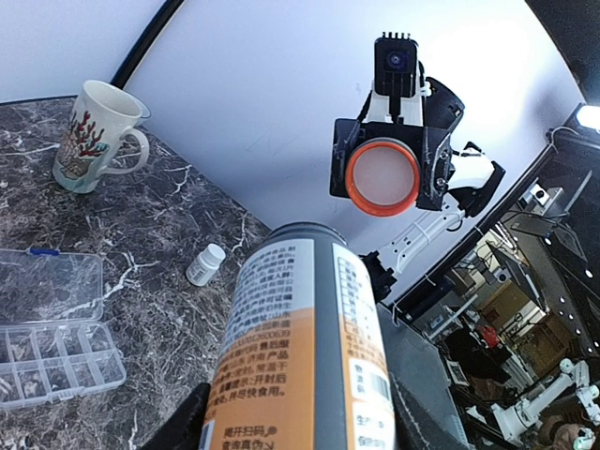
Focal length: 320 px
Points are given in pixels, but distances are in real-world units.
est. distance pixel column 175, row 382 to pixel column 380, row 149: 29.2 cm
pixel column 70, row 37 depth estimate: 44.2 cm
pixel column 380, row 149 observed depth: 19.4 cm
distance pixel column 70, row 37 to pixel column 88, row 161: 33.4 cm
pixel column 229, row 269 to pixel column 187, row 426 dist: 46.8 cm
